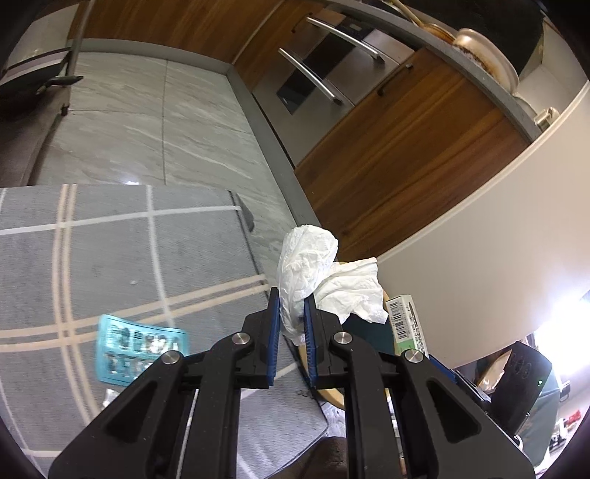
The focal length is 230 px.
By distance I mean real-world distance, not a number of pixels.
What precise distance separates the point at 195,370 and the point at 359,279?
0.107 m

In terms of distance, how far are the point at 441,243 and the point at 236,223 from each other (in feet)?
1.224

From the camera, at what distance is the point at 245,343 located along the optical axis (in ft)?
0.240

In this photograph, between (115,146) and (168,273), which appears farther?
(115,146)

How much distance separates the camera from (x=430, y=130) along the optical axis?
1.451 feet

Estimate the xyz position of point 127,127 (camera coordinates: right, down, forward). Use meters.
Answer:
(-0.550, -0.384, 0.539)

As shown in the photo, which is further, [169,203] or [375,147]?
[375,147]

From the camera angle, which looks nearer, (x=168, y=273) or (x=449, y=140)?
(x=168, y=273)

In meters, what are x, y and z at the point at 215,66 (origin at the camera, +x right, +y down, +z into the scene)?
(-0.505, -1.155, 1.105)

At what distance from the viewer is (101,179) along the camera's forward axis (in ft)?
1.372

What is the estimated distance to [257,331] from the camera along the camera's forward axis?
0.276 ft

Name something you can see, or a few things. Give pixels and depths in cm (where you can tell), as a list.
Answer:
- cloth [111,251]: 19.6 cm
- crumpled white tissue [313,269]

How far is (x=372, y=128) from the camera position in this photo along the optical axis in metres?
0.560

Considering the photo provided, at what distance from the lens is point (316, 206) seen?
73.0 centimetres

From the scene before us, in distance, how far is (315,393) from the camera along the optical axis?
25.4 centimetres

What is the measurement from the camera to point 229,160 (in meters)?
0.772

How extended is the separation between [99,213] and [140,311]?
13.2 centimetres

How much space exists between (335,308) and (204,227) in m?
0.230
